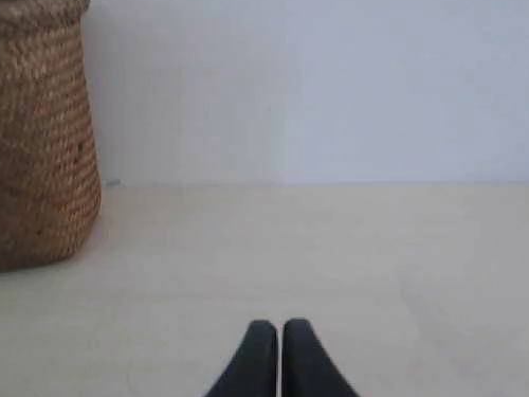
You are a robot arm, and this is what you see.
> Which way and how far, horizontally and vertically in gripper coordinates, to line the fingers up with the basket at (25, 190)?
Shift 23.5 cm to the left and 7.5 cm down.
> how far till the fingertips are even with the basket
The basket: 36.2 cm.
